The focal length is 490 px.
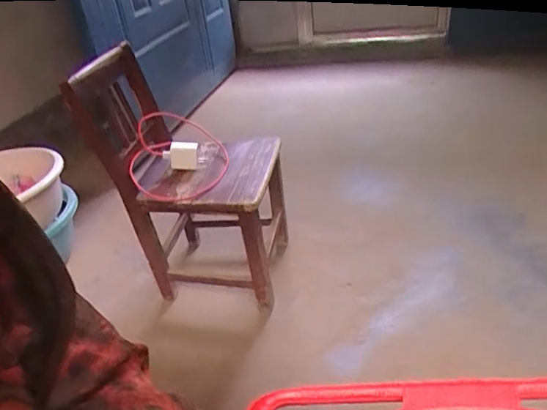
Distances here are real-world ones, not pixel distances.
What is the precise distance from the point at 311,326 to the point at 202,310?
0.309 metres

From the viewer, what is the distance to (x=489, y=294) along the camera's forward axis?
3.733ft

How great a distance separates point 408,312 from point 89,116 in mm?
831

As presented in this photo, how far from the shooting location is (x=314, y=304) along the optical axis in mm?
1262

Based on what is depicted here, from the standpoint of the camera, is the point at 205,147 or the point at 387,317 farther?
the point at 205,147

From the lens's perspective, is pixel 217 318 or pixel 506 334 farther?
pixel 217 318

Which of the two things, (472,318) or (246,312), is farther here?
(246,312)

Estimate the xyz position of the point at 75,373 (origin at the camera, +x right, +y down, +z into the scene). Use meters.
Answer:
(-0.120, 0.102, 0.300)

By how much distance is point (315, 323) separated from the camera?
1211mm

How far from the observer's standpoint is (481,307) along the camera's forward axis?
3.672ft

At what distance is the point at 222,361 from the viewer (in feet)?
3.721

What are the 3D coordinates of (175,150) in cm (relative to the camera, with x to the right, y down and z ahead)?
(-23.6, -13.2, 118.8)

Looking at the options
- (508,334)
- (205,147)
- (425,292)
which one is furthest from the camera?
(205,147)

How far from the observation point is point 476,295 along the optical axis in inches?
45.17

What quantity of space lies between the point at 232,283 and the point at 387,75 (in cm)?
193.9

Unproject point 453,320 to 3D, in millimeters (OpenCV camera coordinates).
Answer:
(406, 260, 1111)

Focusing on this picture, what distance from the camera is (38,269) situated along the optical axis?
290 millimetres

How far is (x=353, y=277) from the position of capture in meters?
1.425

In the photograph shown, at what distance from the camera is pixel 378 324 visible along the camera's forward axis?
45.23 inches

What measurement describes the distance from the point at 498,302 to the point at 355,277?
0.410 meters

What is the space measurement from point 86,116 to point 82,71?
0.309ft

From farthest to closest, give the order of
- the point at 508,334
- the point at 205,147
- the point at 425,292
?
the point at 205,147
the point at 425,292
the point at 508,334

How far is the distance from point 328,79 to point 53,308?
2710 mm
